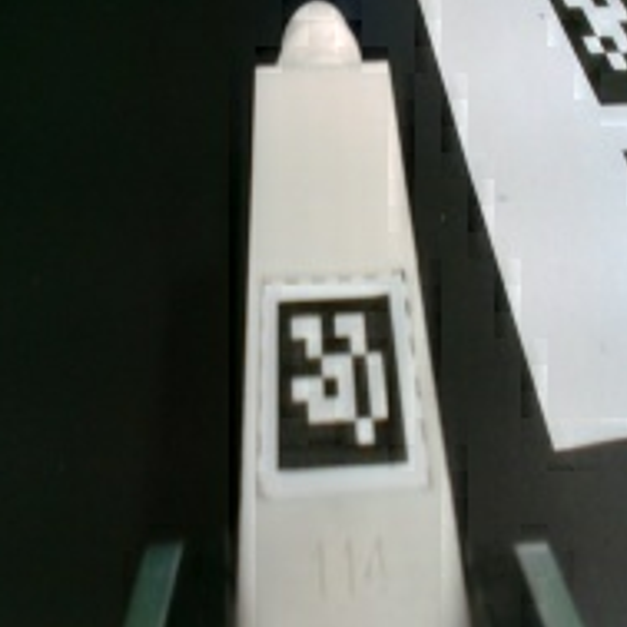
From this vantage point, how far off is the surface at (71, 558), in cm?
10.6
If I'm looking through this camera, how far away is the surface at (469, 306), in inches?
5.5
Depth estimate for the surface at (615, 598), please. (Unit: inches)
4.3
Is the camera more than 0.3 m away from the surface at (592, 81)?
No
